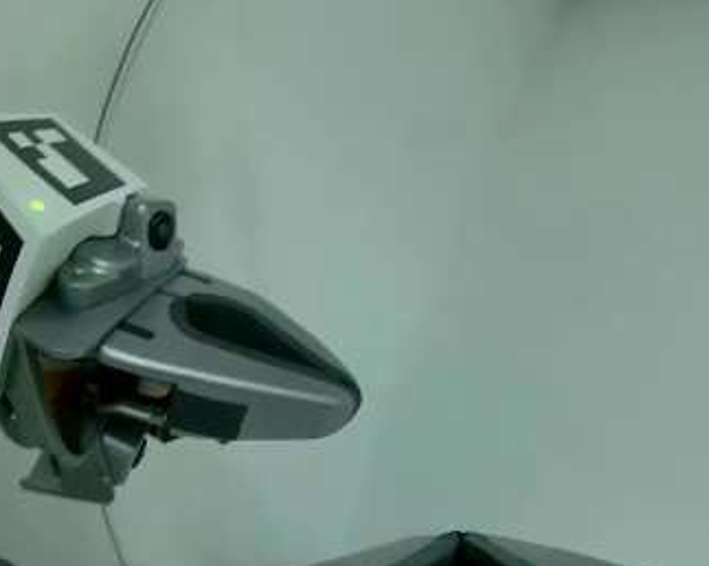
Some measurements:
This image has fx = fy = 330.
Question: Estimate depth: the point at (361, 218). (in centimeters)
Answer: I'd estimate 68 centimeters.

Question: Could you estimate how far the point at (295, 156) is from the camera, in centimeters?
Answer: 58 centimeters or so.

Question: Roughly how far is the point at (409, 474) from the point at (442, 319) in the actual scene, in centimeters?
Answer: Just about 40 centimeters.

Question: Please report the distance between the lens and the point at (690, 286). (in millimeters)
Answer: Depth: 391 millimeters.

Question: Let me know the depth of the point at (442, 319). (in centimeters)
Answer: 79 centimeters from the camera.

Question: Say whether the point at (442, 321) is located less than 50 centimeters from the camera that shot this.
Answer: No

